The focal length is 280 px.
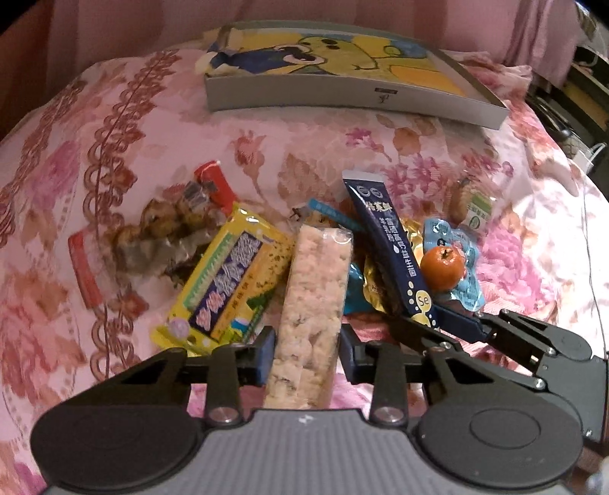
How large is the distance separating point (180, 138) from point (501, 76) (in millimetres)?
559

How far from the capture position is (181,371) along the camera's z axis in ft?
0.267

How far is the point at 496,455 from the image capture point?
0.124 feet

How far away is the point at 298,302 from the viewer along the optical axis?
0.148m

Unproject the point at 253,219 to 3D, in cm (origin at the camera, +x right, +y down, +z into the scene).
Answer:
(-3.6, -3.1, 18.9)

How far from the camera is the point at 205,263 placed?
17.2cm

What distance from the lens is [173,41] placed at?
1.213ft

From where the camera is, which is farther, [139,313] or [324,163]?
[324,163]

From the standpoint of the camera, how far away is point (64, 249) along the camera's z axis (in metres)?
0.163

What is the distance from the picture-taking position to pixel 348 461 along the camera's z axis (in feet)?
0.150

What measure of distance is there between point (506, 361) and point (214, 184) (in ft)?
0.887

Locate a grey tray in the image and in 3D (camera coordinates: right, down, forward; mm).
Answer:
(343, 95), at (35, -158, 230)

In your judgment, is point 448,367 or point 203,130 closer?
point 448,367

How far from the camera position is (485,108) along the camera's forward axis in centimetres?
24.2

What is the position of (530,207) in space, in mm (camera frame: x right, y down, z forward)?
(312, -79, 294)

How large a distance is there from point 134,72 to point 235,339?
1.092ft

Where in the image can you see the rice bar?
(316,297)

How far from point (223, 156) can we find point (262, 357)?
0.165 m

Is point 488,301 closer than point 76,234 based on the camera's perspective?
No
